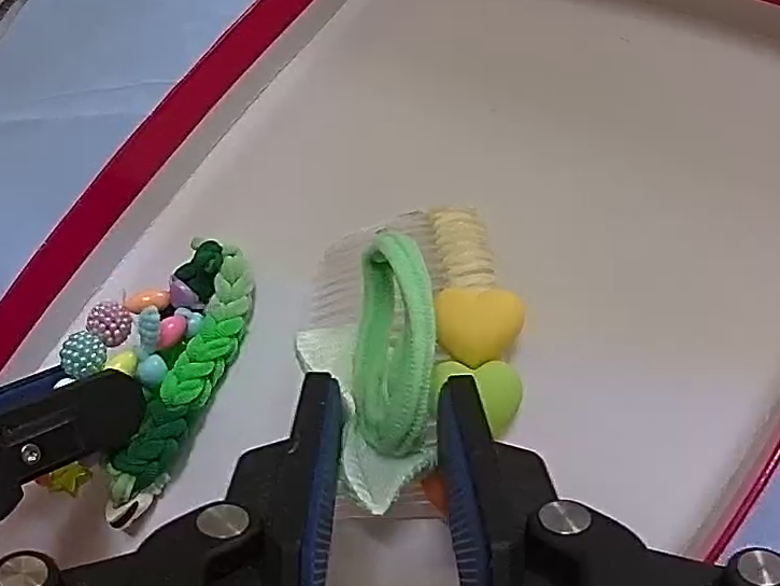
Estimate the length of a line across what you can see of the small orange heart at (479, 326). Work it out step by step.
True size ≈ 1.7 cm
Edges: (479, 288), (479, 366)
Size in the image = 366 − 288 = 78 px
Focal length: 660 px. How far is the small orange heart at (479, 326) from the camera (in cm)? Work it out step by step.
Distance = focal length × true size / size in the image = 660 × 1.7 / 78 = 14.4 cm
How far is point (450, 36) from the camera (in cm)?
21.6
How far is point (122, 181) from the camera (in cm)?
22.5
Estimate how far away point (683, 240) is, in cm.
14.3
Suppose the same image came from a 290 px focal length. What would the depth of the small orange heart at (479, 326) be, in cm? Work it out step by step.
Distance = focal length × true size / size in the image = 290 × 1.7 / 78 = 6.3 cm
